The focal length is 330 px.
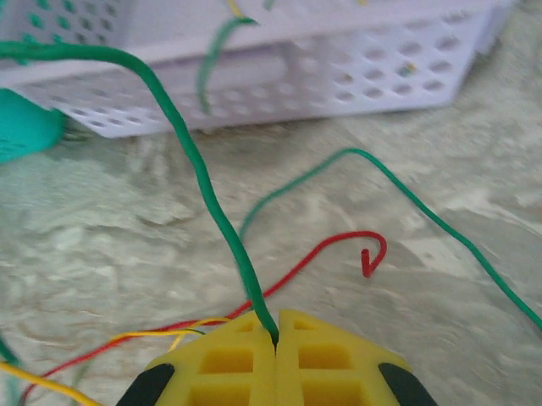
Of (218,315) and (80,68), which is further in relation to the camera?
(218,315)

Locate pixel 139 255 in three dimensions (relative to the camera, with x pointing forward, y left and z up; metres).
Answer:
(0.208, 0.084, -0.033)

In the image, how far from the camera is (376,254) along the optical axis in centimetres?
17.2

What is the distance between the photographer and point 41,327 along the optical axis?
0.209 metres

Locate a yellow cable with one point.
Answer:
[152,332]

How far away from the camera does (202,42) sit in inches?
5.38

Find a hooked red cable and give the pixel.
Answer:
[326,241]

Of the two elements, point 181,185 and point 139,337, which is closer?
point 139,337

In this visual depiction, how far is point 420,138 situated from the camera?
18.6 cm

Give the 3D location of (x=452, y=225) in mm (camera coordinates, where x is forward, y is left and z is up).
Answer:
(167, -92, -11)

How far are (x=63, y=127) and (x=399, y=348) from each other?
0.908 feet

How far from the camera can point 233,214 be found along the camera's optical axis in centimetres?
20.0

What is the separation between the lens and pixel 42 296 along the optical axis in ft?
0.710

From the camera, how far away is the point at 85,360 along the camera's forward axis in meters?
0.194

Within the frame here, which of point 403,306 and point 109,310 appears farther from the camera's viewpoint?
point 109,310

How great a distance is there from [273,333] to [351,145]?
0.467 ft

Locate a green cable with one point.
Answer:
[203, 182]

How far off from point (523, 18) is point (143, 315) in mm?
284

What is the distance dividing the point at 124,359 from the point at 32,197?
0.480 ft

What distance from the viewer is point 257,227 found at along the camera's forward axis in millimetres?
194
